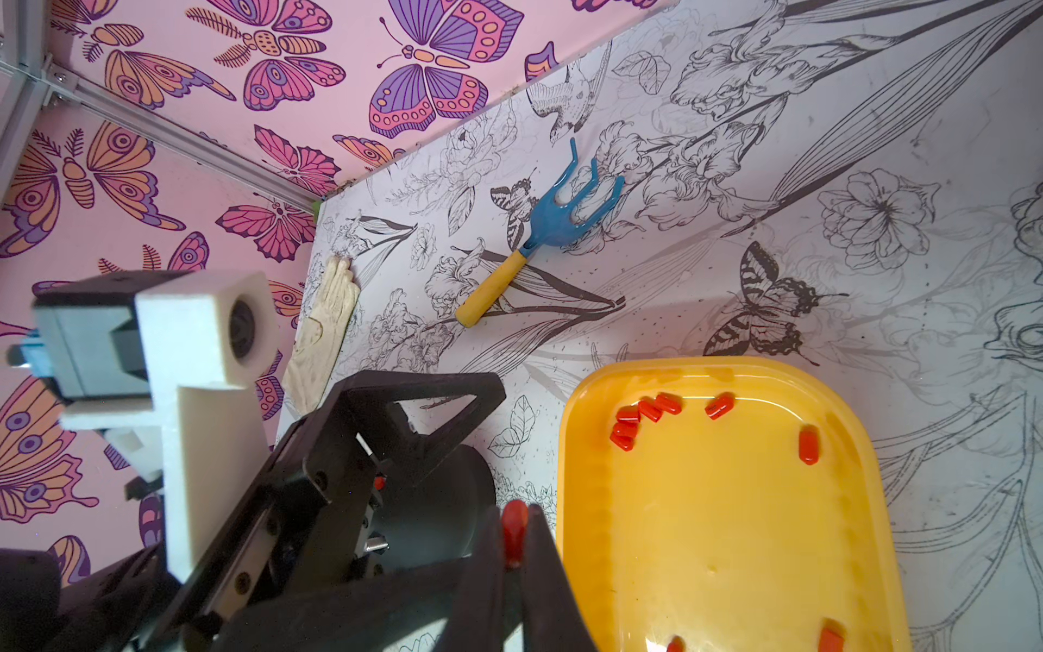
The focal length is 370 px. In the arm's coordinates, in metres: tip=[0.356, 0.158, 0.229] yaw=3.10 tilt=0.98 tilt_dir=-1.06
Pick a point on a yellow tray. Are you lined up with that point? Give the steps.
Yellow tray: pixel (722, 544)
Where the gripper would land if lowered straight down: (703, 481)
Offset right in the picture ≈ 0.007 m
Offset up in the picture ≈ -0.037 m
Picture right, in the arm's axes = (cos(yaw), sin(yaw)) = (cos(3.10), sin(3.10)) = (-0.999, 0.042)
Picture up, in the arm's axes = (-sin(yaw), cos(yaw)) = (-0.042, -0.999)
Move = offset right × picture right + offset up × picture up = 0.007 × (-0.999, 0.042) + (-0.037) × (-0.042, -0.999) = (-0.005, 0.037) m
Target = tip + move = (0.356, 0.158) + (-0.005, 0.037) = (0.351, 0.195) m
Length of the move = √((-0.005)² + 0.037²) = 0.037 m
Lined up (within 0.02 m)? 0.037 ≥ 0.02, so no
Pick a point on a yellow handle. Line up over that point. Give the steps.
Yellow handle: pixel (487, 293)
Where the gripper would land if lowered straight down: (703, 481)
Offset right in the picture ≈ -0.187 m
Offset up in the picture ≈ 0.169 m
Picture right, in the arm's axes = (cos(yaw), sin(yaw)) = (cos(3.10), sin(3.10)) = (-0.999, 0.042)
Picture up, in the arm's axes = (-sin(yaw), cos(yaw)) = (-0.042, -0.999)
Move = offset right × picture right + offset up × picture up = -0.187 × (-0.999, 0.042) + 0.169 × (-0.042, -0.999) = (0.180, -0.177) m
Target = tip + move = (0.356, 0.158) + (0.180, -0.177) = (0.536, -0.019) m
Length of the move = √(0.180² + (-0.177)²) = 0.252 m
Lined up before the move (within 0.02 m)? 0.252 ≥ 0.02, so no
